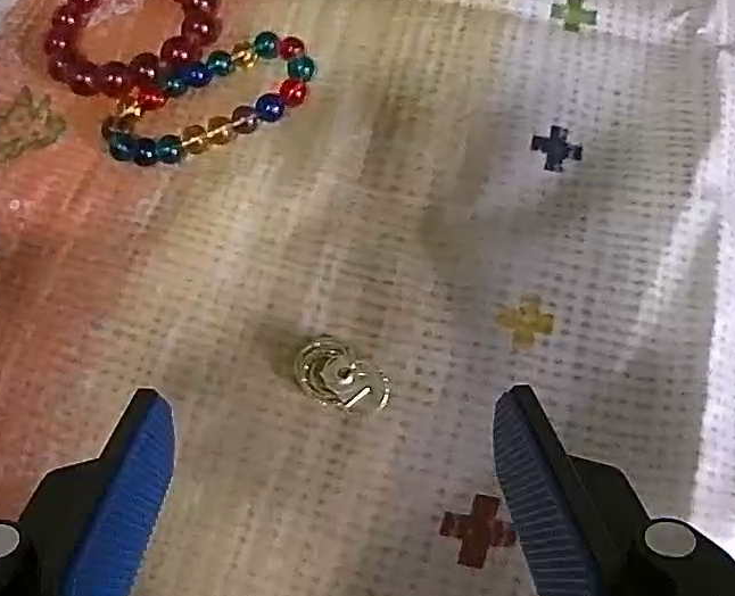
direct distance the surface at x=463, y=256–the surface at x=570, y=272 (cm) ... 3.1
viewer distance to the surface at x=393, y=446 (cm) ... 18.4
the surface at x=570, y=272 camera range (cm) ... 19.5
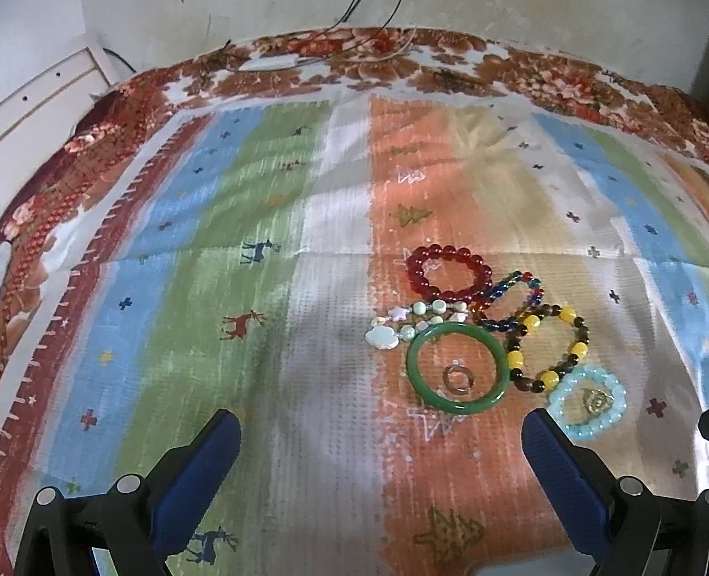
direct distance the surface at x=218, y=554–the surface at x=575, y=341 (cm) ... 29.9
viewer distance to the surface at x=534, y=266 (cm) ... 29.0
the surface at x=575, y=341 camera range (cm) ... 23.7
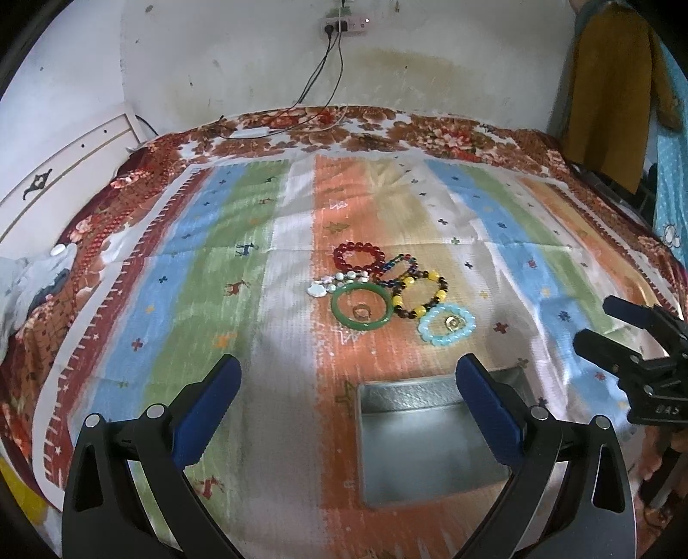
direct distance the surface at x=327, y=262–the surface at x=566, y=369 (cm) ... 36.5
viewer distance to the surface at x=327, y=262 (cm) ... 37.1
the surface at x=410, y=398 camera range (cm) ... 19.8
